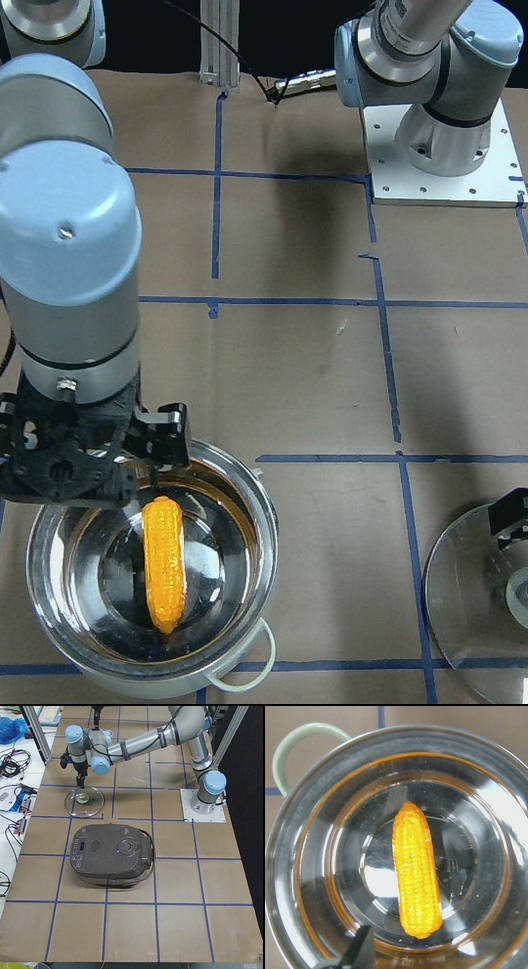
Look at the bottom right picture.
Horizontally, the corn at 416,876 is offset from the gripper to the left.
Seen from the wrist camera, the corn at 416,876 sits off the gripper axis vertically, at 10 mm up.
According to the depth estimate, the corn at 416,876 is 259 mm from the camera.
